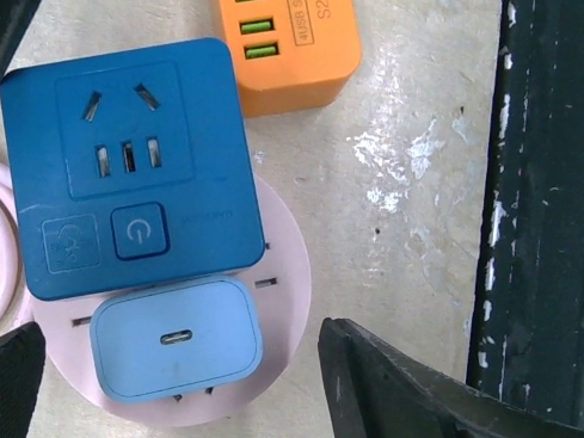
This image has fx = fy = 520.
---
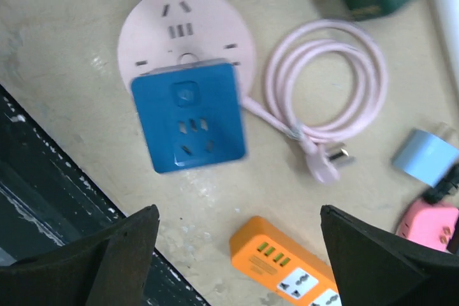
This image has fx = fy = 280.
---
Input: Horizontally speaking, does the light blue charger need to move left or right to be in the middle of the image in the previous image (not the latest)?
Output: Right
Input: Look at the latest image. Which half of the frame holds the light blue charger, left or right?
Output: Right
